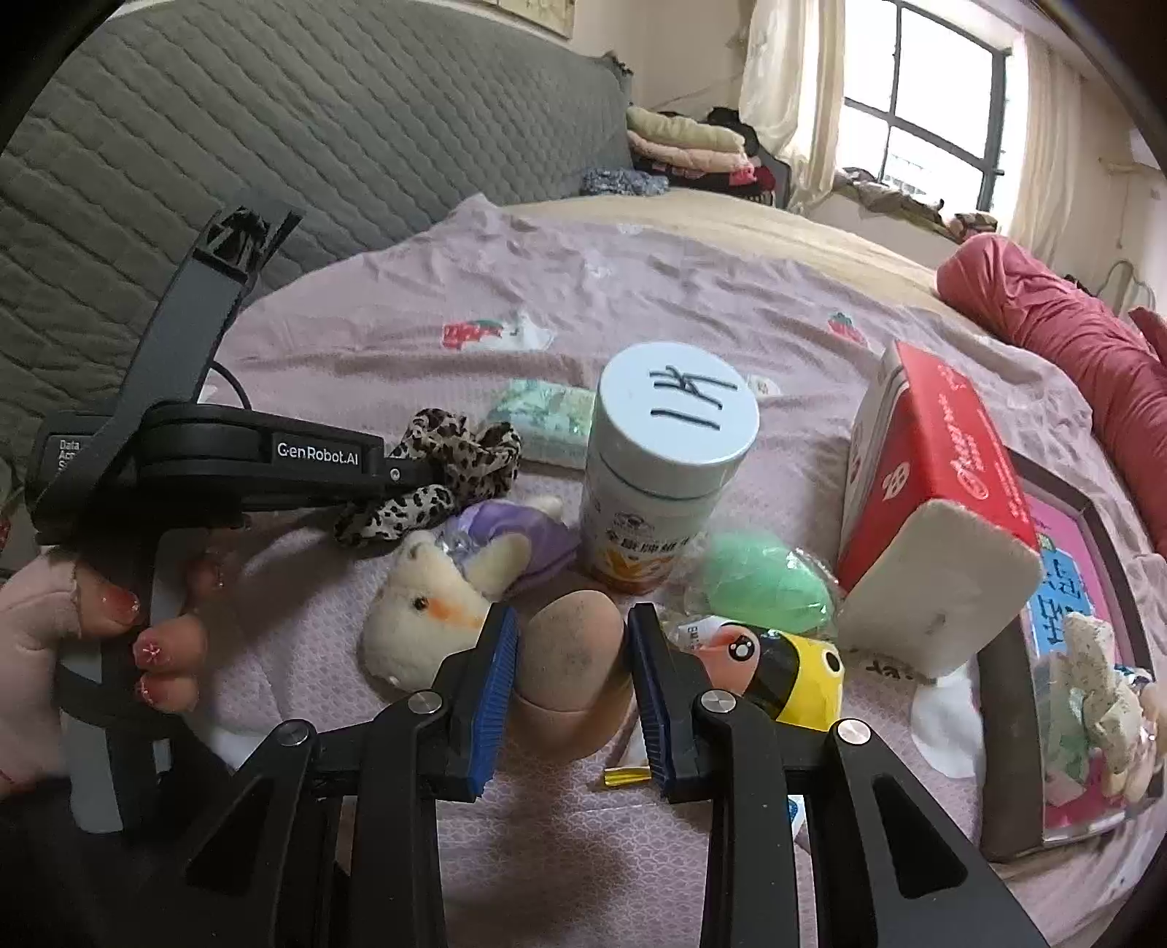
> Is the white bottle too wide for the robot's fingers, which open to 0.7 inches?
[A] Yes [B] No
A
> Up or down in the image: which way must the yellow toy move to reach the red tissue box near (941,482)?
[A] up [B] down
A
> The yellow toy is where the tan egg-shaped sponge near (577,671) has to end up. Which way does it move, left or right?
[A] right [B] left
A
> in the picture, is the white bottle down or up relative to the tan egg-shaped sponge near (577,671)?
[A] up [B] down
A
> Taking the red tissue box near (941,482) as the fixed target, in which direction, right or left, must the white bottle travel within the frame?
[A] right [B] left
A
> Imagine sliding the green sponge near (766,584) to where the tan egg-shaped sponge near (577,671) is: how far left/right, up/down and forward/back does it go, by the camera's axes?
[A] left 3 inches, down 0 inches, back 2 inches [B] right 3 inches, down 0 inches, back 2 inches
A
